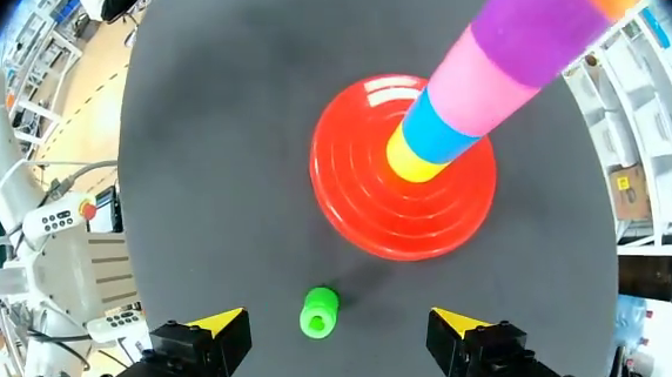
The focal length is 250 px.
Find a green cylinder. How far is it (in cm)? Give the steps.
Pixel: (320, 310)
Endpoints: (301, 309), (338, 316)
Size in pixels = sqrt((338 - 301)**2 + (316 - 309)**2) = 38 px
Actual size ~ 2.5 cm
Depth = focal length * actual size / size in pixels = 250 * 2.5 / 38 = 16.4 cm
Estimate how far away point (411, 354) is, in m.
0.203
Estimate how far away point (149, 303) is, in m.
0.201
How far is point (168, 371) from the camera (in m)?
0.050
